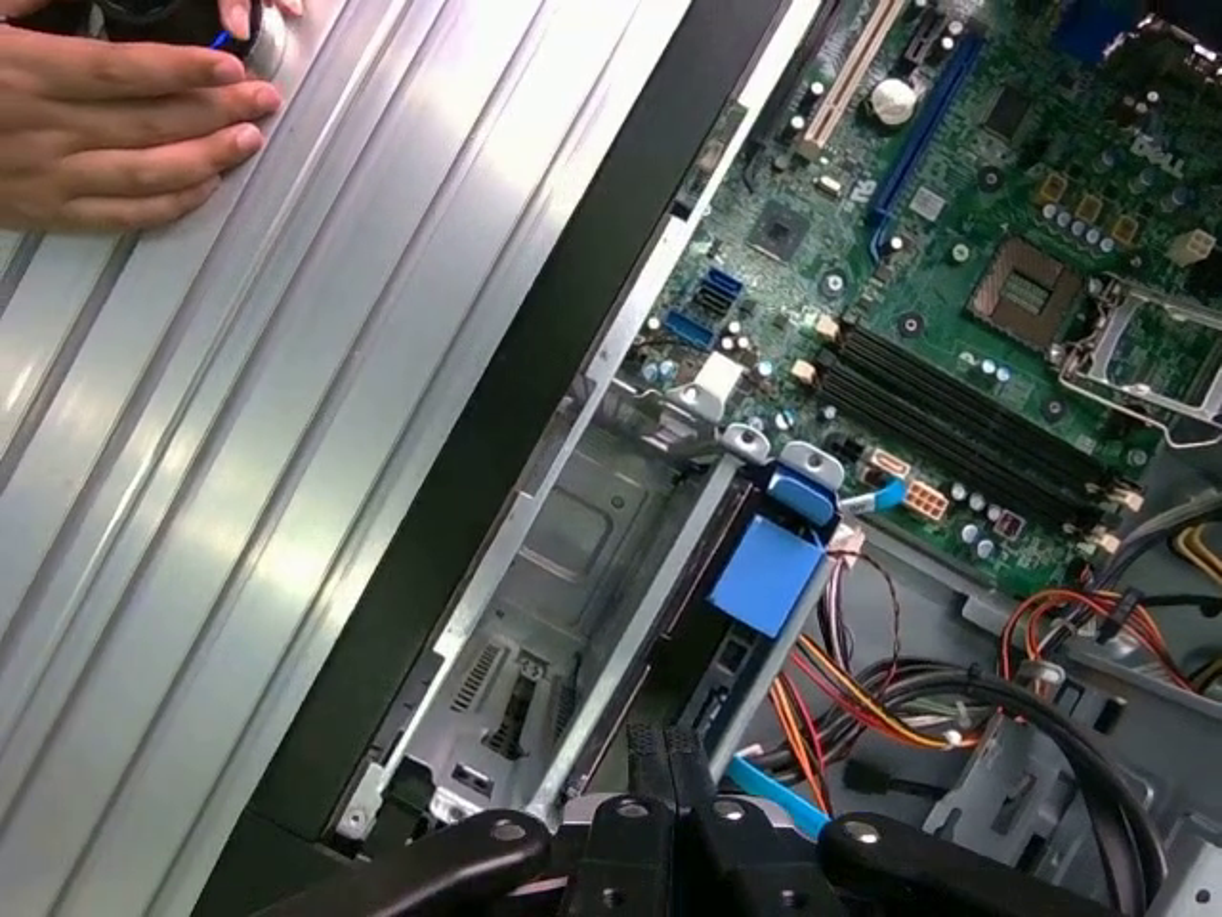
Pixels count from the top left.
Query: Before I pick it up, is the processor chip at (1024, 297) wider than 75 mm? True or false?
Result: false
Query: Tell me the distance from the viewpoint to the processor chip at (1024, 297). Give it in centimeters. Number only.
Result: 33.7
